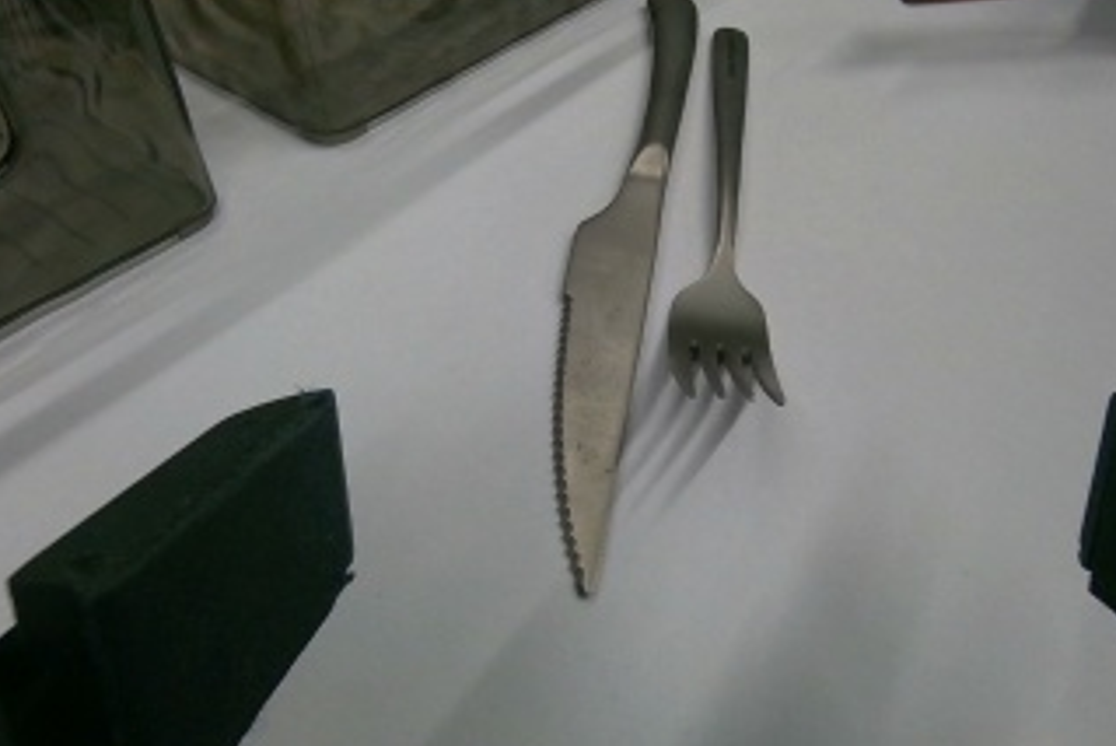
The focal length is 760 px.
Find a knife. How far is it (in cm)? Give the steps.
Pixel: (613, 250)
Edge pixels: (564, 280), (647, 295)
Apparent span = √((647 − 564)² + (295 − 280)²) = 84 px
Physical span ≈ 2.0 cm
Distance from the camera = focal length × physical span / apparent span = 760 × 2.0 / 84 = 18.1 cm
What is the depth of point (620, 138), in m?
0.226
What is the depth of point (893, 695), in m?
0.130
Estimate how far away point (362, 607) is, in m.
0.128
